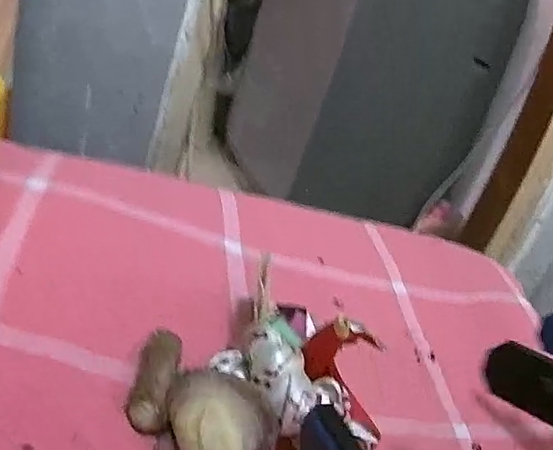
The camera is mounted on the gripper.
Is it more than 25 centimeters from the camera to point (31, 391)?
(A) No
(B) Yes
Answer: (A) No
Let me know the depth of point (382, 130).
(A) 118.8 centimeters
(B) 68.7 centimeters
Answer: (A) 118.8 centimeters
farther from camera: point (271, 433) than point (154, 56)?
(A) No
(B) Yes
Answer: (A) No
